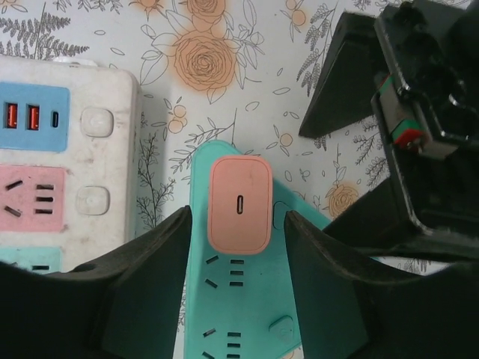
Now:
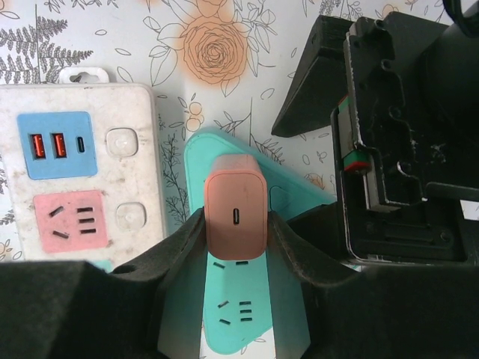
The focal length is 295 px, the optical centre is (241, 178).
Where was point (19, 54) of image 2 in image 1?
[19, 41]
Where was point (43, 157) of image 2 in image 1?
[14, 127]
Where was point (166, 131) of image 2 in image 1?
[148, 129]
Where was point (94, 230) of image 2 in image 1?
[50, 211]
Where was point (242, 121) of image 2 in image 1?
[224, 129]
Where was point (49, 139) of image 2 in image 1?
[24, 110]
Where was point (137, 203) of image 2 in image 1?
[102, 187]
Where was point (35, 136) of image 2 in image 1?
[11, 105]
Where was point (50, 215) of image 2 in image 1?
[6, 188]
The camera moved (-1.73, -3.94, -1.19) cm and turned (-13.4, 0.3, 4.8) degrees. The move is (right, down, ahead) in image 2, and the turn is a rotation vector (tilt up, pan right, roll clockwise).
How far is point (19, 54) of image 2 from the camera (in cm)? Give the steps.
In image 1: (19, 41)
Lens distortion: small
With the camera's turn undone = (19, 41) rotated by (13.4, -0.3, -4.8) degrees = (-32, -32)
Shift in y = -32 - 54 = -86 px
Pixels from centre = -32 - 178 = -210 px
Depth = (focal length * move down - pixels from centre * move ahead) / shift = (295 * (-3.94) - (-210) * (-1.19)) / (-86) = (-1162.3 - 249.9) / (-86) = -1412.2 / (-86) = 16.4 cm
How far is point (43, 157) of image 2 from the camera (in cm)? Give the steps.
In image 1: (14, 127)
Lens distortion: small
With the camera's turn undone = (14, 127) rotated by (13.4, -0.3, -4.8) degrees = (-10, 73)
Shift in y = 73 - 157 = -84 px
Pixels from centre = 73 - 178 = -105 px
Depth = (focal length * move down - pixels from centre * move ahead) / shift = (295 * (-3.94) - (-105) * (-1.19)) / (-84) = (-1162.3 - 124.95) / (-84) = -1287.25 / (-84) = 15.3 cm
